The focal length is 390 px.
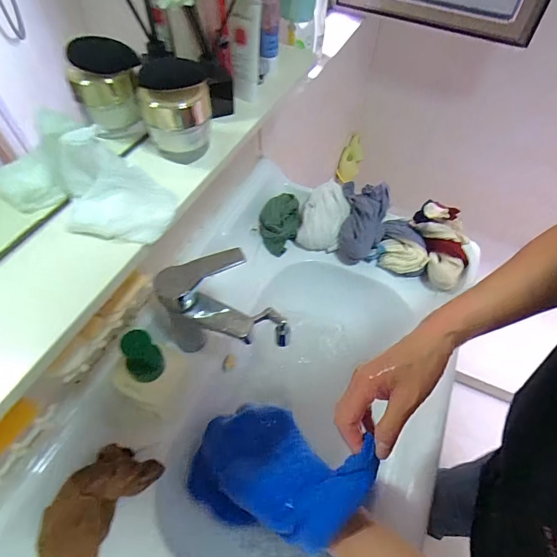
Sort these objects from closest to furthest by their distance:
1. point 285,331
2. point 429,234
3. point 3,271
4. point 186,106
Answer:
point 3,271 → point 186,106 → point 285,331 → point 429,234

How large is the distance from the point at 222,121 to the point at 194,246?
0.25 m

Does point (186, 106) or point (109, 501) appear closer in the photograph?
point (186, 106)

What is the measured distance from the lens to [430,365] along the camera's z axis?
0.35 meters

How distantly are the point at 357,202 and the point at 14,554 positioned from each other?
73.0 cm

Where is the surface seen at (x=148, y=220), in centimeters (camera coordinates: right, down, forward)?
(-12.4, -5.5, 37.4)

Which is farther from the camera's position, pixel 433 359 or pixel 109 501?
pixel 109 501

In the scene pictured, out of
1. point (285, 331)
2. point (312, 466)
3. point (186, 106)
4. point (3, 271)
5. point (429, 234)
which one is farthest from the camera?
point (429, 234)

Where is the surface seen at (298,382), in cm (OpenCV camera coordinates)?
(3.9, 19.9, 74.8)

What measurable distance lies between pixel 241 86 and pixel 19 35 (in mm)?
1877

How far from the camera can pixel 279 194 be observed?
0.84 meters

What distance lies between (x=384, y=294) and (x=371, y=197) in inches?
7.77

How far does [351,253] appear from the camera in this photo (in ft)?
2.49

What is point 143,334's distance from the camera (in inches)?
18.64

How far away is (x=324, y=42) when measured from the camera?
1.12m

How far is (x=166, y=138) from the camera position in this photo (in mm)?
423

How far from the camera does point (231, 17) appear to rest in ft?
1.46

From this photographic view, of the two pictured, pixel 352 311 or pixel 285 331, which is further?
pixel 352 311

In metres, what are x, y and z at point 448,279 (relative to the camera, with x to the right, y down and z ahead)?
(0.317, 0.001, 0.718)

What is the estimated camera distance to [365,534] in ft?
1.26

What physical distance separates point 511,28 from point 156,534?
153.4 cm

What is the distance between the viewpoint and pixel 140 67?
1.412 ft

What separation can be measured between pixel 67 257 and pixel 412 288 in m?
0.62
